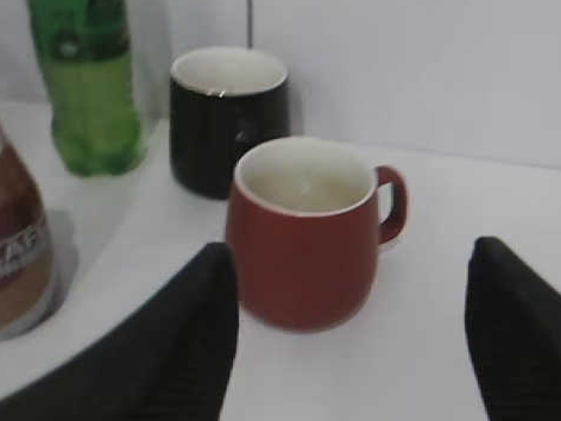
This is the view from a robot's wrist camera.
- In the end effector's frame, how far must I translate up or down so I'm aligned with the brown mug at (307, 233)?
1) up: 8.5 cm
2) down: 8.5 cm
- 2
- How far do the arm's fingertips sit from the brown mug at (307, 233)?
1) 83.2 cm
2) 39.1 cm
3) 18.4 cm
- 3
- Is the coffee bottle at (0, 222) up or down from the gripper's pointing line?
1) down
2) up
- 1
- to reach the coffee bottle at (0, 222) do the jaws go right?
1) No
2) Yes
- 1
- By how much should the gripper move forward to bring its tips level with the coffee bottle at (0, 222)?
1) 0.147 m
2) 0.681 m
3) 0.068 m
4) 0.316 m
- 1
